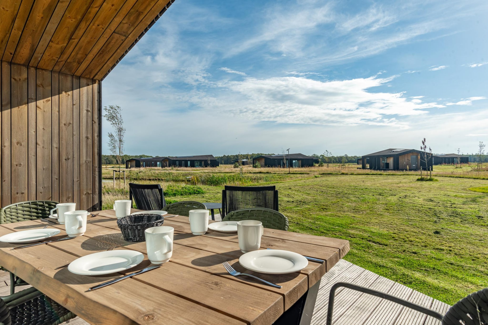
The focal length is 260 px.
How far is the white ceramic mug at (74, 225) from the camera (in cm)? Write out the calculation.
Edges: (75, 210), (75, 236)
Real size ≈ 12.9 cm
Size in pixels = 236 − 210 = 26 px
Distance = focal length × real size ÷ size in pixels = 260 × 12.9 ÷ 26 = 129.0 cm
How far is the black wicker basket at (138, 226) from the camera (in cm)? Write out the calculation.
Edges: (117, 224), (163, 219)
Real size ≈ 22.0 cm
Size in pixels = √((163 − 117)² + (224 − 219)²) = 46 px
Distance = focal length × real size ÷ size in pixels = 260 × 22.0 ÷ 46 = 124.3 cm
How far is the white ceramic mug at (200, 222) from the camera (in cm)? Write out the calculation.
Edges: (198, 209), (198, 235)
Real size ≈ 13.3 cm
Size in pixels = 235 − 209 = 26 px
Distance = focal length × real size ÷ size in pixels = 260 × 13.3 ÷ 26 = 133.0 cm
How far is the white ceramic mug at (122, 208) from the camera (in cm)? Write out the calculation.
Edges: (119, 199), (119, 218)
Real size ≈ 11.6 cm
Size in pixels = 218 − 199 = 19 px
Distance = focal length × real size ÷ size in pixels = 260 × 11.6 ÷ 19 = 158.7 cm
